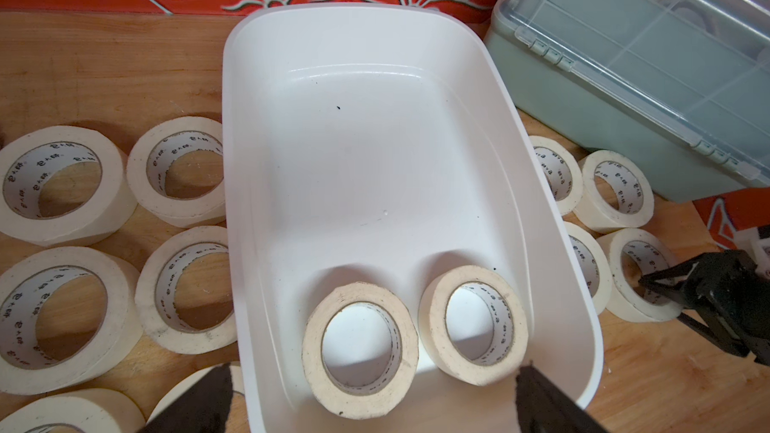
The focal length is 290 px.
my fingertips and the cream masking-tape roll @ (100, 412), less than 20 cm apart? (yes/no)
No

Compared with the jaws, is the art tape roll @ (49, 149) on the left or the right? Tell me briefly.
left

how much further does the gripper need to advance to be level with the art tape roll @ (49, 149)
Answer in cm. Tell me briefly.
23.3 cm more.

